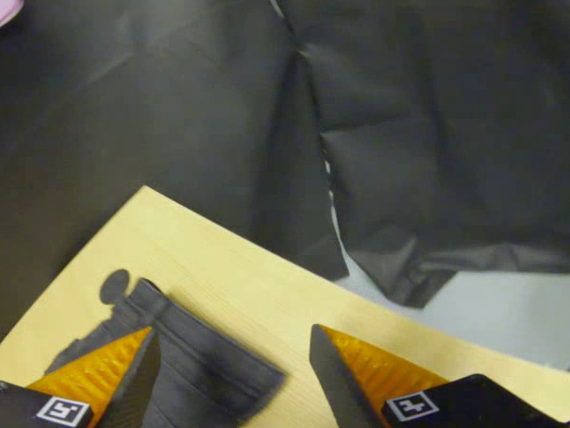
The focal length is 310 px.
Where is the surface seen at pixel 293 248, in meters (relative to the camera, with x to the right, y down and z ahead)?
(0.022, 0.098, 0.772)

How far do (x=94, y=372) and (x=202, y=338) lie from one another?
0.141 meters

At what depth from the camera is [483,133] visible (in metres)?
0.551

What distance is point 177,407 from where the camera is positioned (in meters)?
0.169

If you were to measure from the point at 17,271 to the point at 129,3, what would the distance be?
52.3 centimetres

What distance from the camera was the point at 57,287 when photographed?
1.187 ft

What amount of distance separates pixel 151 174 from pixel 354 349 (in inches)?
18.11

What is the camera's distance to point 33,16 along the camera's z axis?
0.708ft

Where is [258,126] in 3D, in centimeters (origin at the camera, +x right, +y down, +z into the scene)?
(-4.5, -18.2, 53.3)

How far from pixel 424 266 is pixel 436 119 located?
1.646 feet

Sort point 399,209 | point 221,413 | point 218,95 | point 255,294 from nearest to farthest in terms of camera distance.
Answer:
1. point 221,413
2. point 255,294
3. point 218,95
4. point 399,209

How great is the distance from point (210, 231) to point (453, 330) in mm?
856

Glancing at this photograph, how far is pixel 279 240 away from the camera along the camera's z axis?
0.715 metres

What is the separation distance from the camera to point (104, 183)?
1.381 ft

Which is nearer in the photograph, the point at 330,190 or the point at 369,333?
the point at 369,333

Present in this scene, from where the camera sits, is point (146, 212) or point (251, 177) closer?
point (146, 212)

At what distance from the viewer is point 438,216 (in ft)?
2.529

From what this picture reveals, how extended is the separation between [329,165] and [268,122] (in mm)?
271

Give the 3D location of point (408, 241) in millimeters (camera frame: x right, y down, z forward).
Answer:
(370, 91, 851)

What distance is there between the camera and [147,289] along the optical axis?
275 millimetres

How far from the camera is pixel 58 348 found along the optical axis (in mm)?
268

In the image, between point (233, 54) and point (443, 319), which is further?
point (443, 319)

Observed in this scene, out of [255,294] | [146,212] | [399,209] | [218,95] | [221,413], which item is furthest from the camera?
[399,209]
